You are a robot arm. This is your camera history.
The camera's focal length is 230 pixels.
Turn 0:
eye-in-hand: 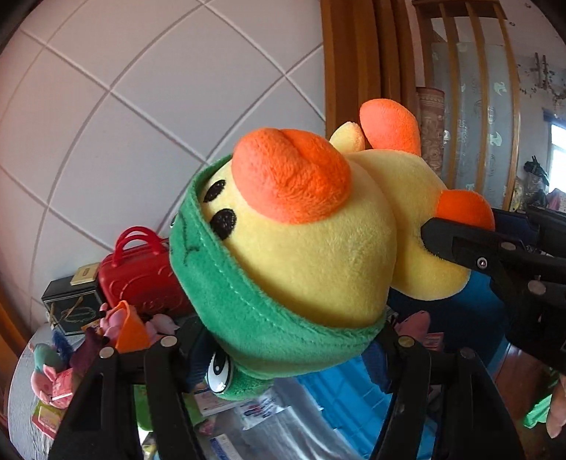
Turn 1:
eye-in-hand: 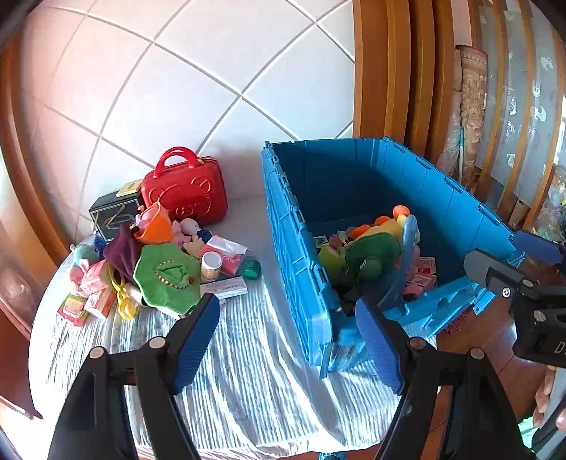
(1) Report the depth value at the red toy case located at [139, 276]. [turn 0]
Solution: 507mm.
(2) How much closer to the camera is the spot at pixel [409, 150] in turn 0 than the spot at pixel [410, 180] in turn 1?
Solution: 426mm.
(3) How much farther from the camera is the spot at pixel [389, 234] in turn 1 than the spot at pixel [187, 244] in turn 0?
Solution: 294mm.
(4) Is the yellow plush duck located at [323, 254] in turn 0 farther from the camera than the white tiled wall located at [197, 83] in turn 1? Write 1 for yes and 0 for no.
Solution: 0
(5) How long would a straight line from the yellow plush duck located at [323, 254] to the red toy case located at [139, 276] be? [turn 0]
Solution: 599mm.
